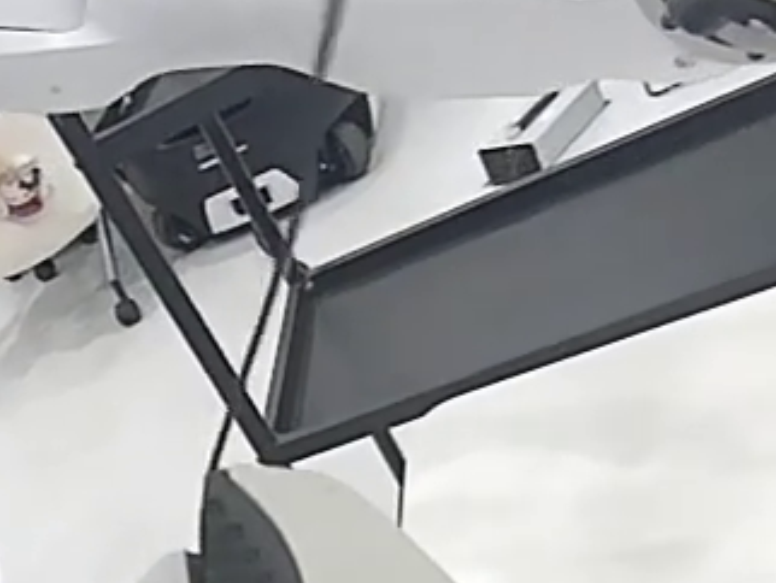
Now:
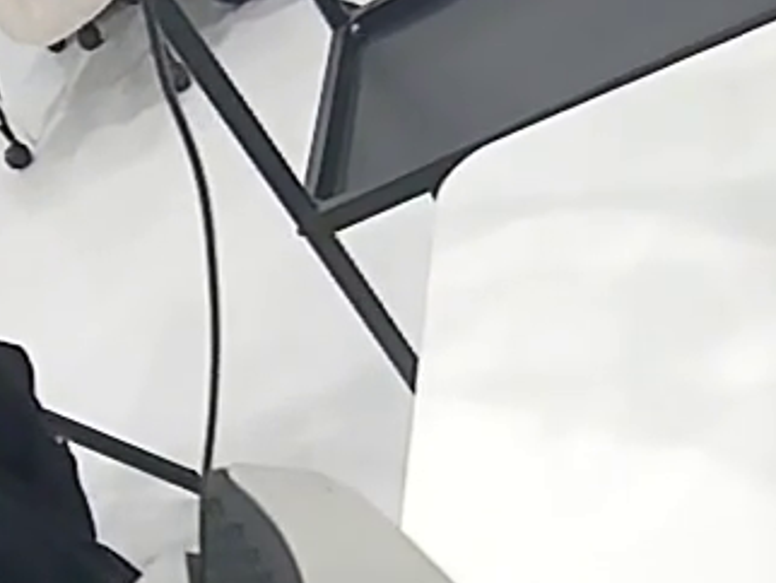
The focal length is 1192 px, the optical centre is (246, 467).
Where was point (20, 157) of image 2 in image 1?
out of view
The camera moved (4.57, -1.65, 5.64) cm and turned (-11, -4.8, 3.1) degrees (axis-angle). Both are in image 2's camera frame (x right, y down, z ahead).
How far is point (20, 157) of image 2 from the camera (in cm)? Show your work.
Match in image 1: out of view, so can't triangulate
Depth ≈ 169.5 cm
